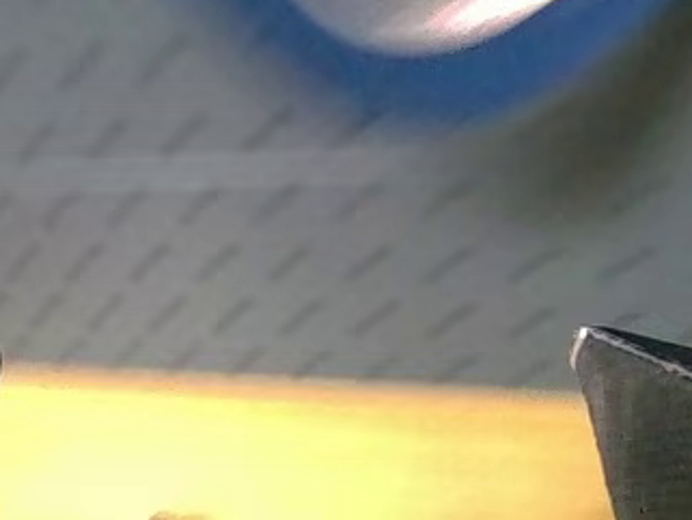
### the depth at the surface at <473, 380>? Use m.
~0.296 m.

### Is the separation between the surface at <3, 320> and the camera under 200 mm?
No.

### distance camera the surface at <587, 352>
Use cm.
~10.8 cm.

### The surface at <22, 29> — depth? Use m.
~0.224 m.

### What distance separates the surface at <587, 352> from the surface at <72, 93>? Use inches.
~7.0 in.

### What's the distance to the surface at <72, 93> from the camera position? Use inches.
~9.3 in.

